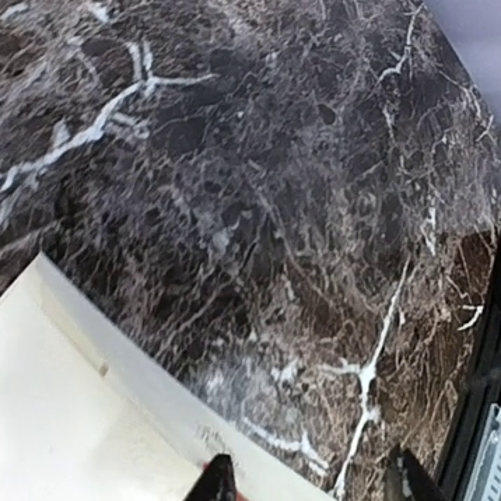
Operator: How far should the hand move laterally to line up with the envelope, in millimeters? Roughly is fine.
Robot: left by 101 millimeters
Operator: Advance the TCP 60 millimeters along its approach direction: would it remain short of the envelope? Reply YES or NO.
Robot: NO
